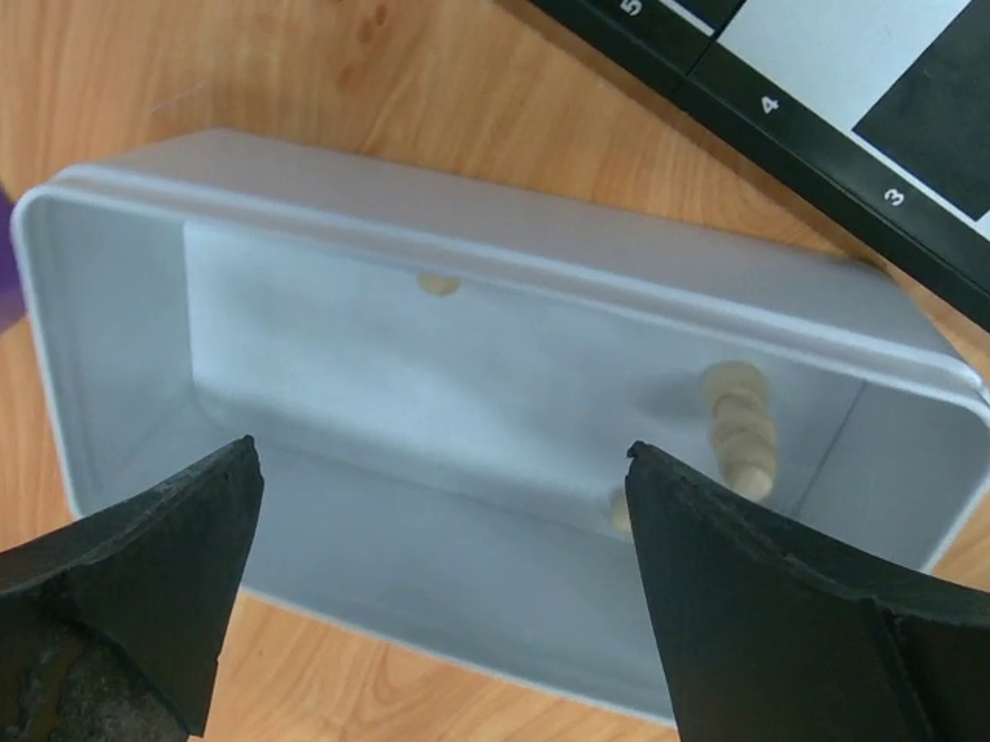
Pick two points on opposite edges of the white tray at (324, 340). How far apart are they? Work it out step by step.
Physical size: about 18.6 cm
Opposite edges: (33, 328), (955, 536)
Size in pixels = sqrt((955 - 33)^2 + (536 - 328)^2) = 945 px
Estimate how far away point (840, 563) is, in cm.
8.4
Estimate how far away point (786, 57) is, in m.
0.13
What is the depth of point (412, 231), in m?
0.12
